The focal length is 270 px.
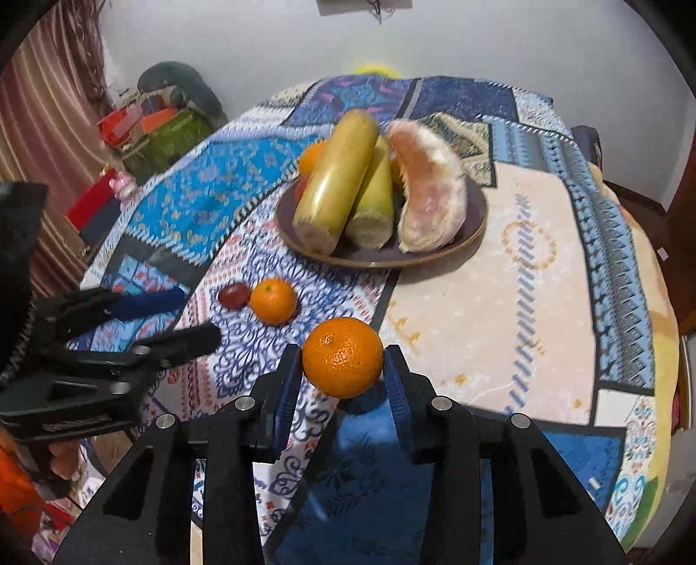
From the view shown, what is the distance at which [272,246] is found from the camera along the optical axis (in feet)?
0.776

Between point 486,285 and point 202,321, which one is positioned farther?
point 202,321

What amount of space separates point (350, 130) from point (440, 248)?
0.350 feet

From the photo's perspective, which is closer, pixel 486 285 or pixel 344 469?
pixel 344 469

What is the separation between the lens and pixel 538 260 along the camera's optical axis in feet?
0.576

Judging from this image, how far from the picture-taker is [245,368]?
17.1 cm

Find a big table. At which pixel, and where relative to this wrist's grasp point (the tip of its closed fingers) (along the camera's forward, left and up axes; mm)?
(543, 278), offset (37, -158, 44)

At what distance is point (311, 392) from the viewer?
0.153 metres

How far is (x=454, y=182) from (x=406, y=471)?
18.1cm

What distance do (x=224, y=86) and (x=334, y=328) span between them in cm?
163.7

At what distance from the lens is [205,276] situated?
0.231 meters

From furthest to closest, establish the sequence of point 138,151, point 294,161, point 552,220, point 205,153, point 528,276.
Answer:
point 138,151 → point 205,153 → point 294,161 → point 552,220 → point 528,276

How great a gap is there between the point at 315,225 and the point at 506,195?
0.658 feet

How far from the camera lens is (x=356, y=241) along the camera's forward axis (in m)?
0.198

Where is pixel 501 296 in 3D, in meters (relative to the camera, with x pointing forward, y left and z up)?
(0.167, -0.115, -0.006)

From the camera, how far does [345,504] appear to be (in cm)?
10.9

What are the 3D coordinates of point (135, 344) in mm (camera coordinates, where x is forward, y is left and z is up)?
(97, 96, -27)

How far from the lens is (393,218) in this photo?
0.187 metres
